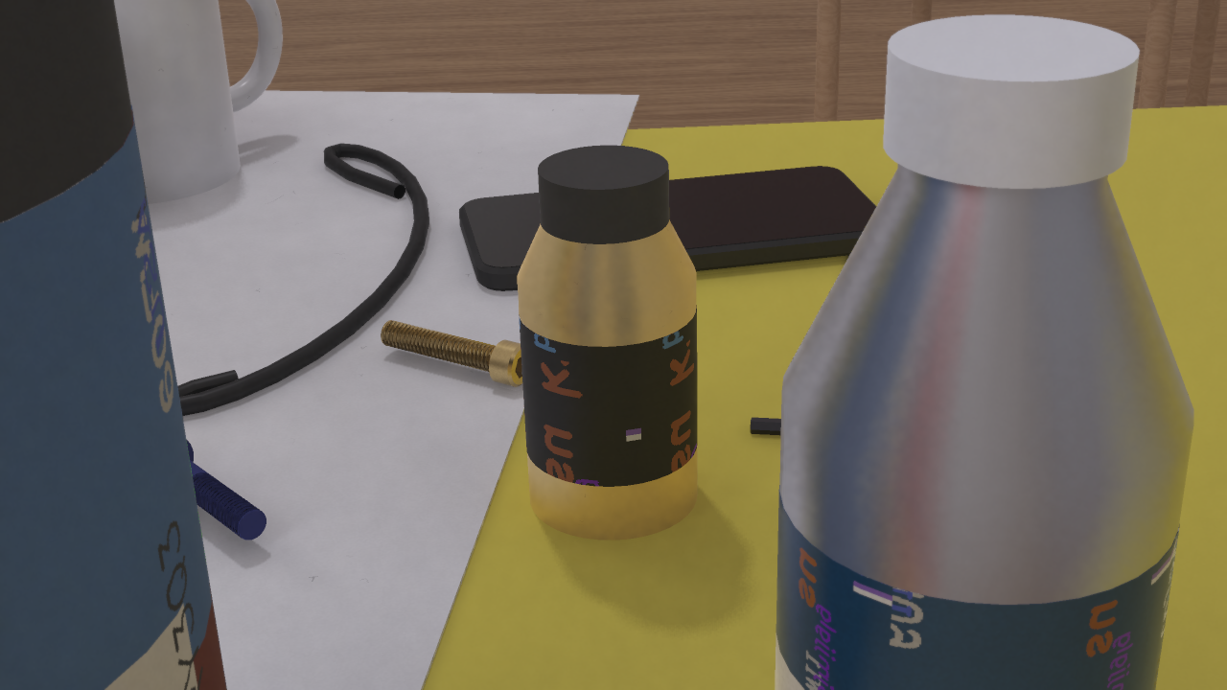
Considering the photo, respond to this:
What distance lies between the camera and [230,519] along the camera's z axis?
1.258 ft

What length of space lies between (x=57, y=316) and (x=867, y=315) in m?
0.097

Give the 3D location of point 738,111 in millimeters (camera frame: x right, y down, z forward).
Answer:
(217, -405, 2807)

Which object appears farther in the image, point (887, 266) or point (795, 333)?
point (795, 333)

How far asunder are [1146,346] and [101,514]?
4.99 inches

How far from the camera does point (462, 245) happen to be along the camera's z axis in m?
0.557

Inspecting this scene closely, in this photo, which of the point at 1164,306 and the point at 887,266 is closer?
the point at 887,266

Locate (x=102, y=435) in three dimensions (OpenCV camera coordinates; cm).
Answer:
(-5.6, 1.0, 17.8)

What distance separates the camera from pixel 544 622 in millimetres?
360

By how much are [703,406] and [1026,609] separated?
249 millimetres

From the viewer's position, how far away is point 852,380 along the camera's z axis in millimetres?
205

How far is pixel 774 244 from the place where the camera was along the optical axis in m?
0.532

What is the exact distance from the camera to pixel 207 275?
54.0 centimetres

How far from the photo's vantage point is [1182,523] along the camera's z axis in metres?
0.389

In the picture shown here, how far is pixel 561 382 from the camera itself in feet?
1.227

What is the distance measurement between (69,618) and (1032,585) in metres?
0.114

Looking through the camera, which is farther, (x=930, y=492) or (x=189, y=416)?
(x=189, y=416)
